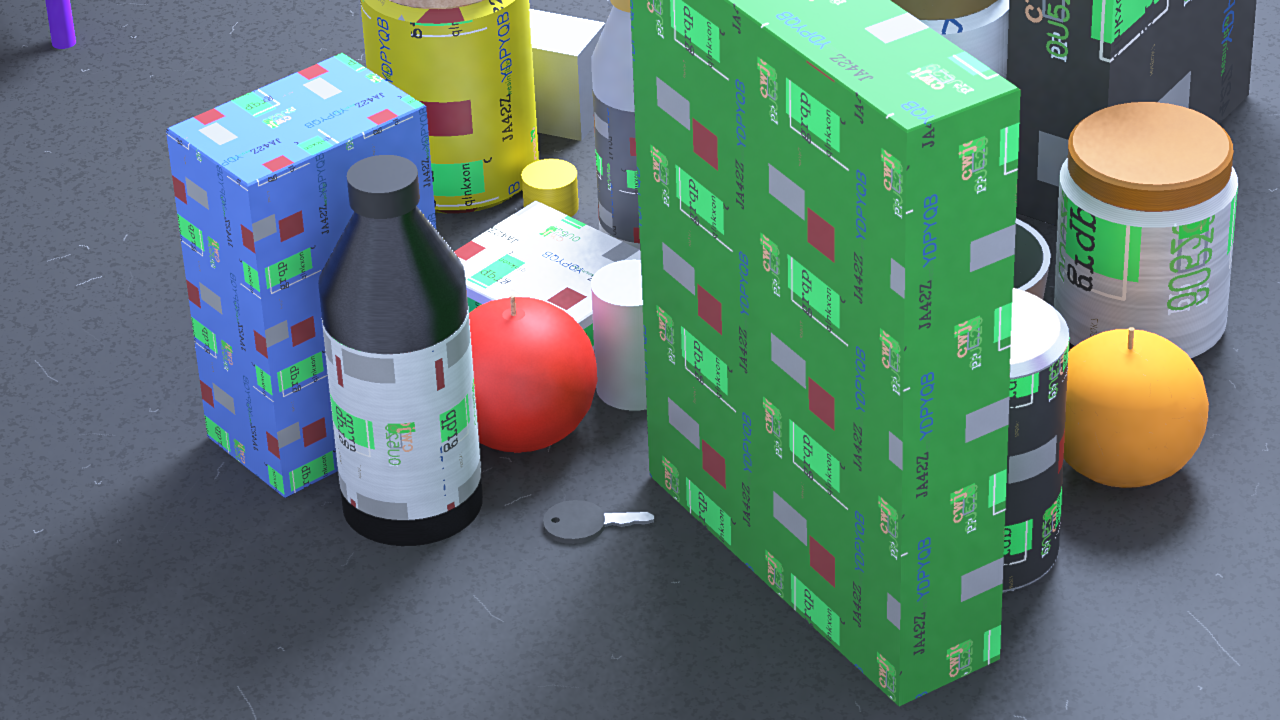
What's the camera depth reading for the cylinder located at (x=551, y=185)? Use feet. 5.6 ft.
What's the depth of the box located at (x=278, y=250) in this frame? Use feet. 4.8 ft.
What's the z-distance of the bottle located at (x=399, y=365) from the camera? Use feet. 4.8 ft.
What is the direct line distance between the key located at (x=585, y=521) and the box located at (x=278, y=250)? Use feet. 0.6 ft.
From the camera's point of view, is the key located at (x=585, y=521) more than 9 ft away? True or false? False.
